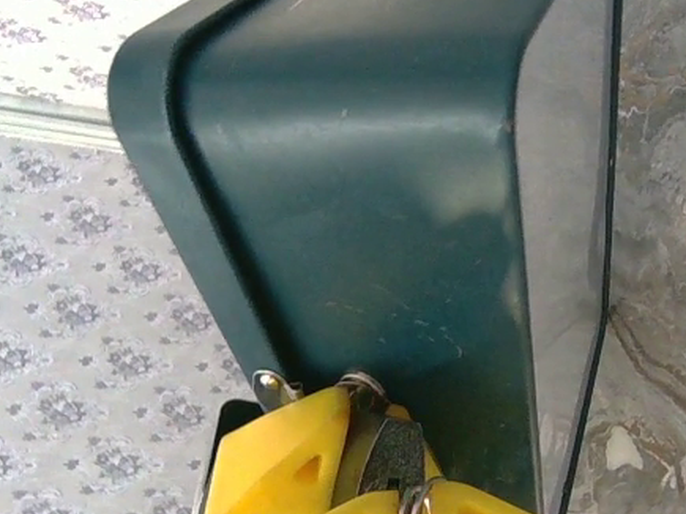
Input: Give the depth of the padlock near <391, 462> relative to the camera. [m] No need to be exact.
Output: 0.12 meters
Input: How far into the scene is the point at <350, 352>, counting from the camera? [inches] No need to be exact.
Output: 5 inches
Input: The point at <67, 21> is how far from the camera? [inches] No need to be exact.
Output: 26 inches
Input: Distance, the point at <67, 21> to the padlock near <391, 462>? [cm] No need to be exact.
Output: 67 centimeters
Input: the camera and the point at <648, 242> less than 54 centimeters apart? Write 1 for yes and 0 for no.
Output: 1
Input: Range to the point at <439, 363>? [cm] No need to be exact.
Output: 12 centimeters
